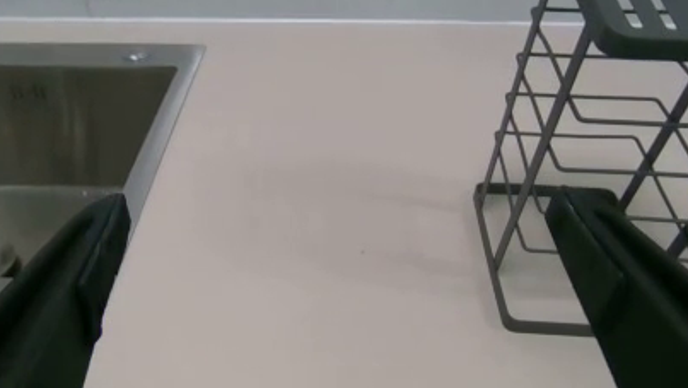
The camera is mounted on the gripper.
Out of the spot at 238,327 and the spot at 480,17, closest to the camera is the spot at 238,327.
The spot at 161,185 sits 0.442 metres from the camera.
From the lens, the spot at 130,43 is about 0.653 metres away.
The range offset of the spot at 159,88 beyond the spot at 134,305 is 0.277 metres.
